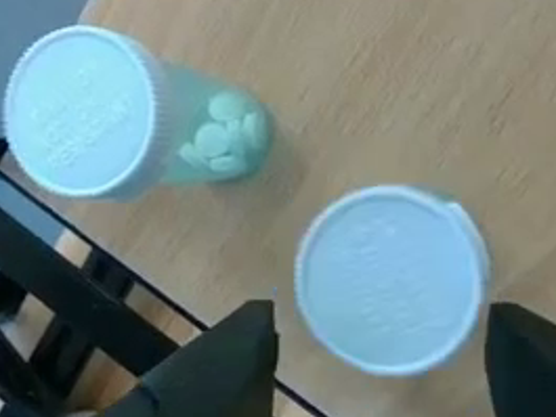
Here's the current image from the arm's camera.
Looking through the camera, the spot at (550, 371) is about 0.081 metres away.
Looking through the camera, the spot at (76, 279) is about 0.138 metres away.
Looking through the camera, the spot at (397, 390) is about 0.154 metres away.
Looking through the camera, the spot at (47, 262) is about 0.139 metres away.
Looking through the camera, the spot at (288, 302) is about 0.161 metres away.
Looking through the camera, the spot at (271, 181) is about 0.160 metres away.
